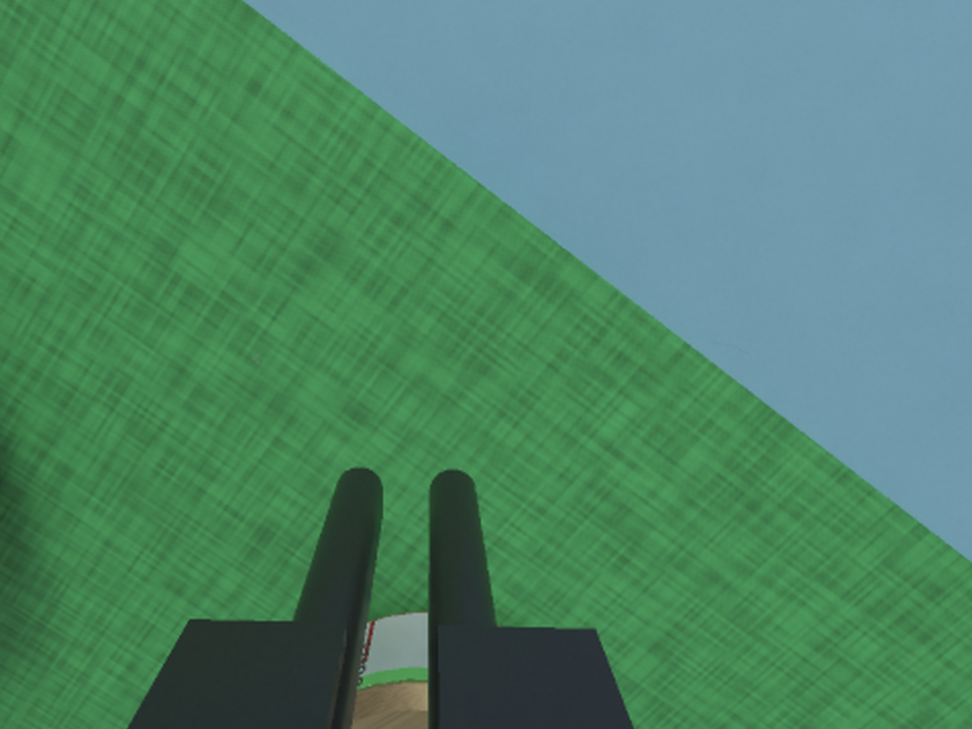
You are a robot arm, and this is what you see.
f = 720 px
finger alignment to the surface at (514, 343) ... right by 2.5 cm, up by 2.6 cm
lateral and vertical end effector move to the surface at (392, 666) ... left by 0.4 cm, down by 5.0 cm
